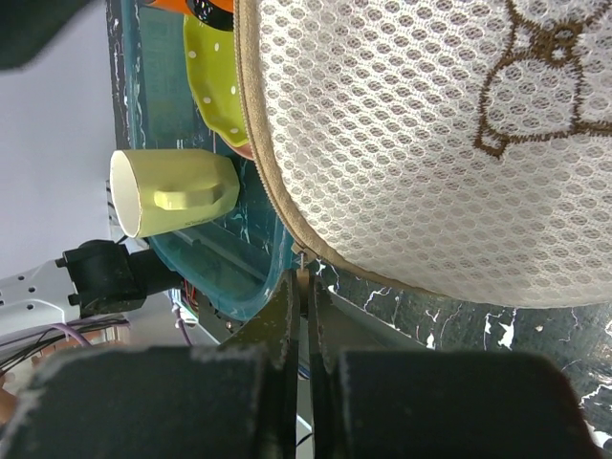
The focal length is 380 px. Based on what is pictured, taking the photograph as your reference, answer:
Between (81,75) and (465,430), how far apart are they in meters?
0.782

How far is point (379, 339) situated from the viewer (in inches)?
12.39

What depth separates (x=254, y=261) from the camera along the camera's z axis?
0.422m

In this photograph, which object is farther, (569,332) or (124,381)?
(569,332)

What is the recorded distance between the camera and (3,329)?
0.382 metres

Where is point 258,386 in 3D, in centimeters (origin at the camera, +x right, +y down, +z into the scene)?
(-0.5, 1.5, 3.6)

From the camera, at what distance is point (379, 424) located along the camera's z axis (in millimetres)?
30

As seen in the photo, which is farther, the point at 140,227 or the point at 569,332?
the point at 140,227

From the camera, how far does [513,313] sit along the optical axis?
0.759 ft

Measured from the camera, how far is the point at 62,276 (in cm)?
42.0

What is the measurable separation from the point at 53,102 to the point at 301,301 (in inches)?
27.89

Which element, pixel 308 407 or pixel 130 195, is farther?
pixel 130 195

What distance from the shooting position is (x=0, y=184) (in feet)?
2.008

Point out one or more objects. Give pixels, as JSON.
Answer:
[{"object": "small dark line drawing", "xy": [535, 67]}]

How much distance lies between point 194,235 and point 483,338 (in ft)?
1.262

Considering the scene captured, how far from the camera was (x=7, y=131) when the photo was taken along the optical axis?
0.594 meters

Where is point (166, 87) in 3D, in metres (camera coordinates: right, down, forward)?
(-0.149, -0.153, 0.389)

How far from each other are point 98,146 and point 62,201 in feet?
0.396
